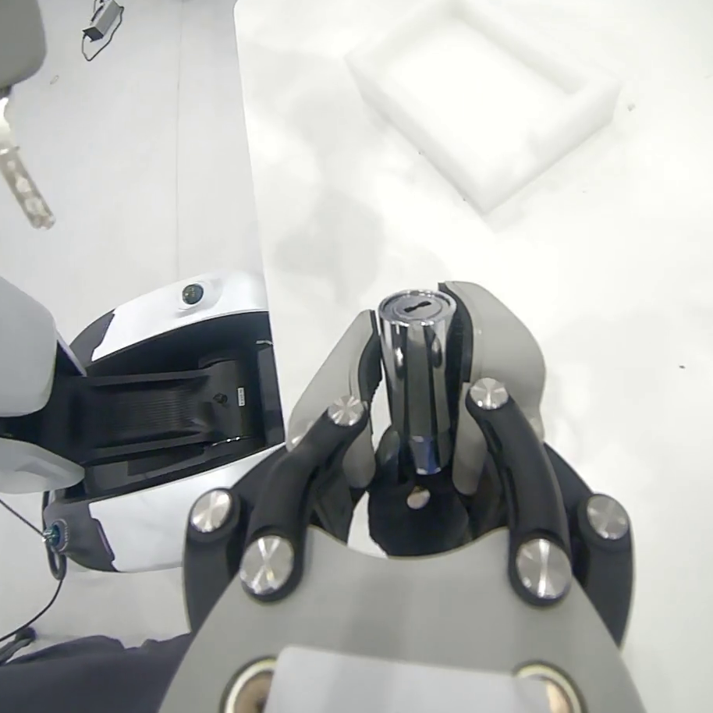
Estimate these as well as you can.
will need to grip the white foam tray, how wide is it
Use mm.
169
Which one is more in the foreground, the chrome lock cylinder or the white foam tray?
chrome lock cylinder
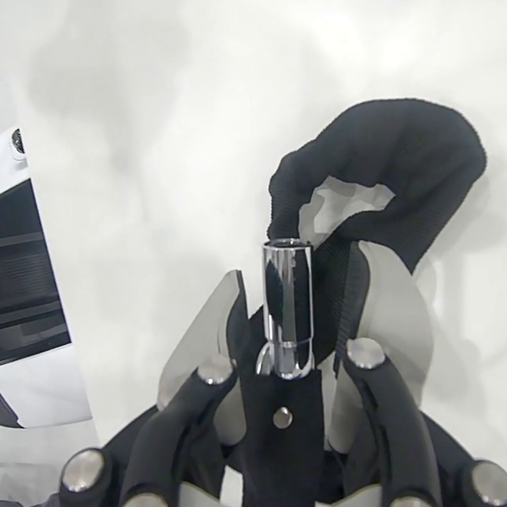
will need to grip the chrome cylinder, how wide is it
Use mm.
13
